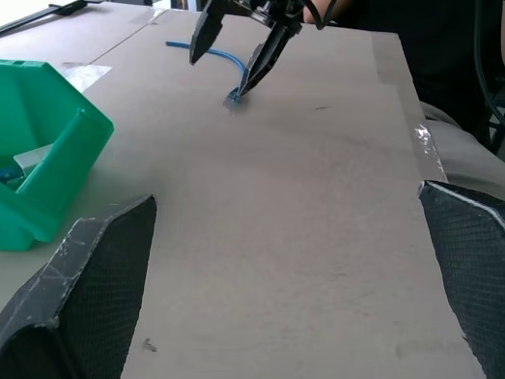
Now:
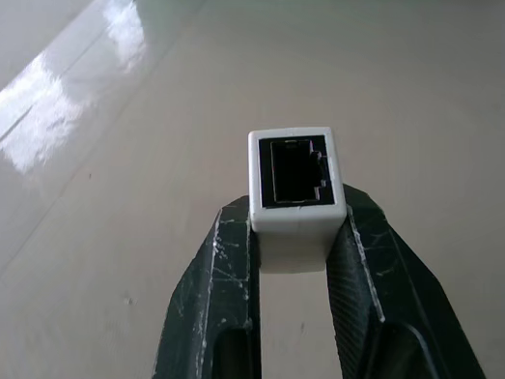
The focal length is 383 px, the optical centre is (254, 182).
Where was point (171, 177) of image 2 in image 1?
out of view
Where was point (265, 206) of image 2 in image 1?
moved
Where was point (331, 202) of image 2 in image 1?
moved
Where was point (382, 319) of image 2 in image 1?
on the gripper
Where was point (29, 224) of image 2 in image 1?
out of view
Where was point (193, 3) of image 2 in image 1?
out of view
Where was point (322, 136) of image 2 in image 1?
moved
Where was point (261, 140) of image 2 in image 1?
moved
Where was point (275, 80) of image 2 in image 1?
out of view
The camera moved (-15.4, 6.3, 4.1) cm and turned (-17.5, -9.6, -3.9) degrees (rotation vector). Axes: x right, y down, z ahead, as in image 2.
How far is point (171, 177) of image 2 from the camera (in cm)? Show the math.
Same point in image 1: out of view, so can't triangulate
Depth by eye ≈ 14.4 cm
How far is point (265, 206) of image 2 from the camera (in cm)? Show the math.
Same point in image 1: it moved, so can't triangulate
Depth by eye ≈ 7.5 cm
